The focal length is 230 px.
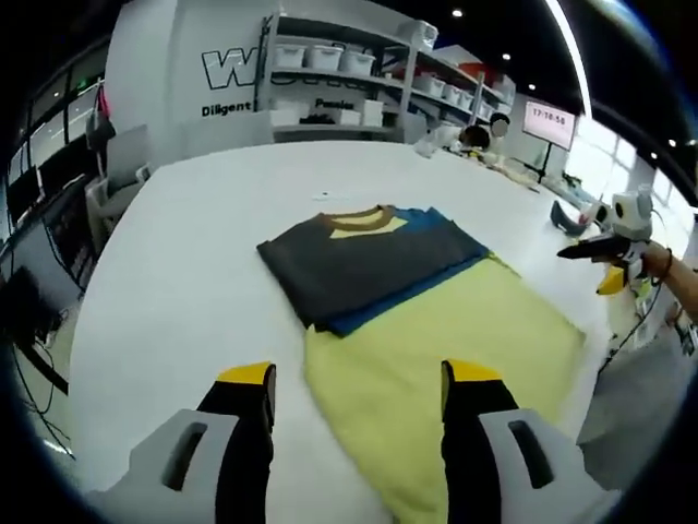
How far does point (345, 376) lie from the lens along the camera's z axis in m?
0.181

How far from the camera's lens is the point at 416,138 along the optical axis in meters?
2.100

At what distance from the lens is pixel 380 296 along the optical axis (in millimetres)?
247

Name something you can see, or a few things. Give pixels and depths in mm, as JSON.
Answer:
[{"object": "folded garment", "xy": [365, 262], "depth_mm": 294}, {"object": "template", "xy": [436, 317], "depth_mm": 243}, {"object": "worktop", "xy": [175, 317], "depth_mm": 192}]

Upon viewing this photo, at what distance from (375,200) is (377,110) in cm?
225.9

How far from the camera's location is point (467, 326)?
235 millimetres

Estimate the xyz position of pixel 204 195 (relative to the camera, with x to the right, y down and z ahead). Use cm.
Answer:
(-33.2, -14.5, 42.2)

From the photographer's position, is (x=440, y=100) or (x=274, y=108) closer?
(x=274, y=108)

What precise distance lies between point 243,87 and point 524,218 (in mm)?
2597

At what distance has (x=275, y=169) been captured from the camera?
0.569m

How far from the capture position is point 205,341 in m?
0.182

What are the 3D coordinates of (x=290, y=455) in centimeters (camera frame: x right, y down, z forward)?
(-4.6, 14.2, 12.0)

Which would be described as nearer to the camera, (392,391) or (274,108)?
(392,391)

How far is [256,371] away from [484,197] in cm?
76.3

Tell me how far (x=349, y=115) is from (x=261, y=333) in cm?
244.2

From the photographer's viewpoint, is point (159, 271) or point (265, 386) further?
point (159, 271)

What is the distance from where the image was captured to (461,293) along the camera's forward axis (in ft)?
0.913

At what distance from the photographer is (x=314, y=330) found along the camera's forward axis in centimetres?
20.8
